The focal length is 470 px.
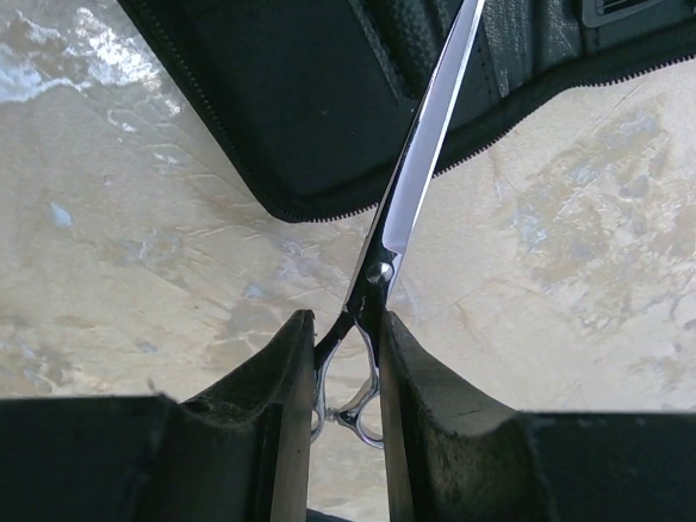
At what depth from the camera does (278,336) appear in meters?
0.117

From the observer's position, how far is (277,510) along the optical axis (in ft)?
0.233

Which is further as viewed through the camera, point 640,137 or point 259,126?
point 640,137

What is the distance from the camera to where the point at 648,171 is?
21.0 centimetres

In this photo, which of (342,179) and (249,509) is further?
(342,179)

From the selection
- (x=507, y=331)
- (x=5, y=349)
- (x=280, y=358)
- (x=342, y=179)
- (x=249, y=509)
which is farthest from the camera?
(x=507, y=331)

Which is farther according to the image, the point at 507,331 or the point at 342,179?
the point at 507,331

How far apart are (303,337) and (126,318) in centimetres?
11.1

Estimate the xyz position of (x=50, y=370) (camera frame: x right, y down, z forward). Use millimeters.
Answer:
(-127, 47, 199)

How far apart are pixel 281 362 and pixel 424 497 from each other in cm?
4.4

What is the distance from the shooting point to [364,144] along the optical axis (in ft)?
0.533

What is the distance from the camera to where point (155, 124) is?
15.0 centimetres

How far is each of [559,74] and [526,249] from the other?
8.5cm

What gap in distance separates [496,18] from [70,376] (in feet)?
0.715

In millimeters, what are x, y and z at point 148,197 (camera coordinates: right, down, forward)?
(-70, -22, 164)

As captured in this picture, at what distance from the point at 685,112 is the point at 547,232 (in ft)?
0.243

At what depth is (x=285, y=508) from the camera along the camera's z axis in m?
0.079

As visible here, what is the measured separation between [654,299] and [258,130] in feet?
0.816

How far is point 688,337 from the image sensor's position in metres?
0.305

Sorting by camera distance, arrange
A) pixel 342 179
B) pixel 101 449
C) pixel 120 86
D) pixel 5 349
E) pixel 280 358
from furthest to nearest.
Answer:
1. pixel 5 349
2. pixel 342 179
3. pixel 120 86
4. pixel 280 358
5. pixel 101 449

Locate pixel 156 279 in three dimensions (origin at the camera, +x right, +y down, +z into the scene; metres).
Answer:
(-0.075, 0.007, 0.184)

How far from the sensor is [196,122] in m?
0.153

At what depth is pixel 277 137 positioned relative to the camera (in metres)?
0.153
